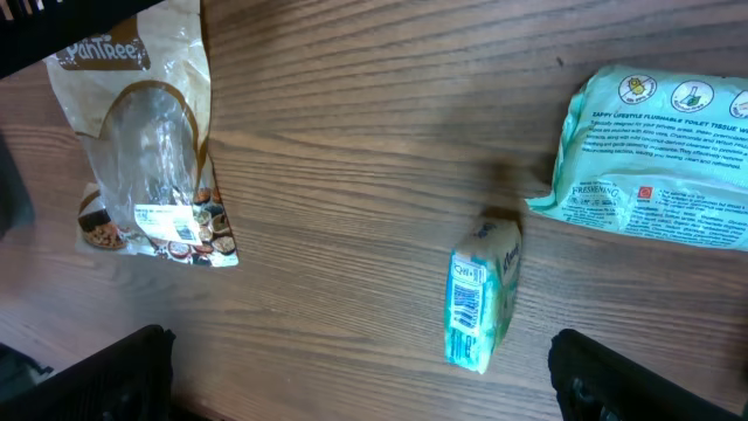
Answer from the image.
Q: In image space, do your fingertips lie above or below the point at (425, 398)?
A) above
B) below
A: A
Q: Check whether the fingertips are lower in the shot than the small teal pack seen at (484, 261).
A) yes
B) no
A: A
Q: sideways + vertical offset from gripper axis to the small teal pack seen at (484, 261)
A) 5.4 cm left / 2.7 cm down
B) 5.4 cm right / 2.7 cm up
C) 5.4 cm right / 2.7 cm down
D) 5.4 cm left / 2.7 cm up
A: C
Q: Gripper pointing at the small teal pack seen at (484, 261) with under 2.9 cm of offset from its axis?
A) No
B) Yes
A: A
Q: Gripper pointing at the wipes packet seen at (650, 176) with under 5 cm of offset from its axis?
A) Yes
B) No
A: B
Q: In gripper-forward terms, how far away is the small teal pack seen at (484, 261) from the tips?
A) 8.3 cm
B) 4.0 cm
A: A
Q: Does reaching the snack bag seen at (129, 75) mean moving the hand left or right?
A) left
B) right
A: A
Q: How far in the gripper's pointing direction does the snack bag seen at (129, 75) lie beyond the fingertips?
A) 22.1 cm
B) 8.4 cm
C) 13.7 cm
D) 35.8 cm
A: A
